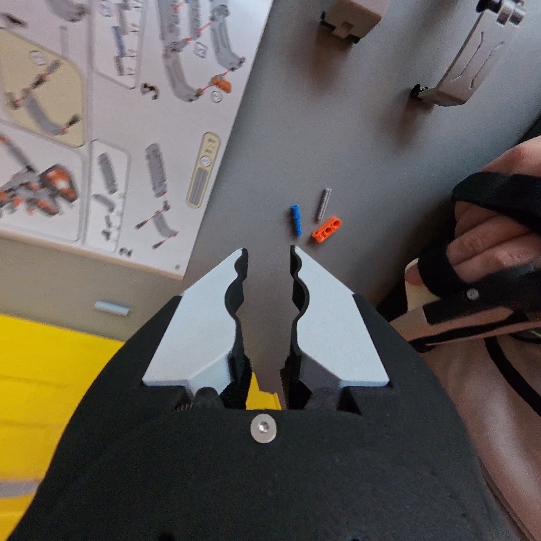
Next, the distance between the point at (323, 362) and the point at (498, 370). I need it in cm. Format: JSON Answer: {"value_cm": 26.1}
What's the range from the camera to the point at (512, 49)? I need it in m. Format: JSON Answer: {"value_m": 0.149}
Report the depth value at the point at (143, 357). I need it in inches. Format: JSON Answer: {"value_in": 2.7}
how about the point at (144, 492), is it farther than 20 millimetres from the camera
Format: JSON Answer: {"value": true}
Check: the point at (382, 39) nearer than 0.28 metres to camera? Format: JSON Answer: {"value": true}
